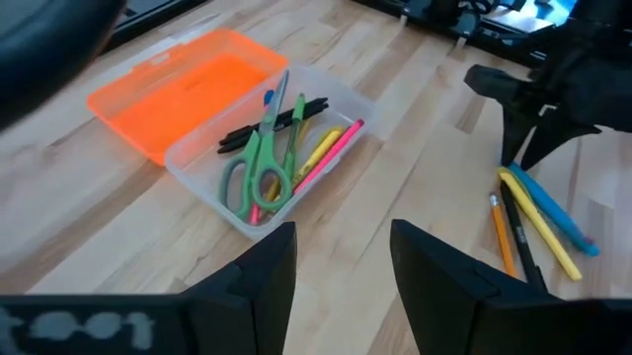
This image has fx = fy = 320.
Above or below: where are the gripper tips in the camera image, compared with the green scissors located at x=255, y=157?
In the camera image, the gripper tips are below the green scissors located at x=255, y=157.
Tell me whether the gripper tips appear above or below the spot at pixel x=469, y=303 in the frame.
The gripper tips appear above the spot at pixel x=469, y=303 in the frame.
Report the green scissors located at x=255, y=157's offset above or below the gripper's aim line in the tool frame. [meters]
For the arm to point straight at the green scissors located at x=255, y=157, its up/down shift in the tool frame is 0.035 m down.
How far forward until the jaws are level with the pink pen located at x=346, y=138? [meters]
0.266 m more.
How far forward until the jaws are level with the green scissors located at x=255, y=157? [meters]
0.224 m more.
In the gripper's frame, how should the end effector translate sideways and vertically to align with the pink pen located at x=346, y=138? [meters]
The alignment correction needed for the pink pen located at x=346, y=138 in the gripper's frame is 0.021 m to the right and 0.024 m down.
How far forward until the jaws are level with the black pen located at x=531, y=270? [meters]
0.164 m more.
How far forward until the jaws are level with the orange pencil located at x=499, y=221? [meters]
0.209 m more.
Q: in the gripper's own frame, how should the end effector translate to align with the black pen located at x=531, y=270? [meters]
Needs 0.197 m to the right and 0.132 m down to point at the black pen located at x=531, y=270.
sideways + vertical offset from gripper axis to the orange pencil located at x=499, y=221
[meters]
The in-plane displacement from the gripper axis to the orange pencil located at x=499, y=221 amounts to 0.182 m to the right and 0.101 m down.
